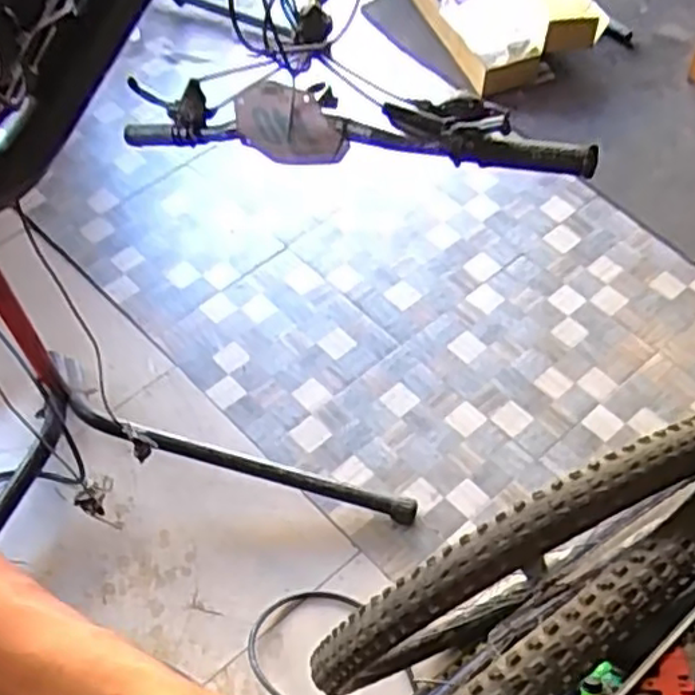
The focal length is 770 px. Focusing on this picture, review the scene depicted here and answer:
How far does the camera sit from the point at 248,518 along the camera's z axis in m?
1.468

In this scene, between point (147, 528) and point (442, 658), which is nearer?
point (442, 658)

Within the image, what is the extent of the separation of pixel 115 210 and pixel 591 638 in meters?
1.636

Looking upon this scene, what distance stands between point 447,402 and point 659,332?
0.500 metres

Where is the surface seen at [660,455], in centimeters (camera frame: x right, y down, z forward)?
(32.1, 11.5, 77.0)

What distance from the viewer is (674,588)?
70.7 cm

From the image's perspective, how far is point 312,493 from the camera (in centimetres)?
147.5

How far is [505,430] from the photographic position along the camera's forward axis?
1.599m

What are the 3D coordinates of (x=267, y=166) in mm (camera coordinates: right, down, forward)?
(-199, -427, 2063)

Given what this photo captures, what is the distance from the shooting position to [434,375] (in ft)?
5.514

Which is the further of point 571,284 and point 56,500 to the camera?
point 571,284

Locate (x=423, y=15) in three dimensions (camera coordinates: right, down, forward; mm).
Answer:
(205, -844, 2248)

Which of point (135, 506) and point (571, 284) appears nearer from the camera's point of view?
point (135, 506)

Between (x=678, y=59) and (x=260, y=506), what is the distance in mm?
1681

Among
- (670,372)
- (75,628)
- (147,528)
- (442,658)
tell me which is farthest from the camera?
(670,372)

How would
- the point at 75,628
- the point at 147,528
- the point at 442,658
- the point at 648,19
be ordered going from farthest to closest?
the point at 648,19 → the point at 147,528 → the point at 442,658 → the point at 75,628

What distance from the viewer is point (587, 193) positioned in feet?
6.346

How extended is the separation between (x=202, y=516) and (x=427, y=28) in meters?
1.473

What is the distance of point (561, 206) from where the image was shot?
1.931m

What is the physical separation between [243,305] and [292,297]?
11.5 cm

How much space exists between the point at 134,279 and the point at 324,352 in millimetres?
488

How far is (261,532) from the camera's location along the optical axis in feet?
4.769

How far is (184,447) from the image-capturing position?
1.493 metres
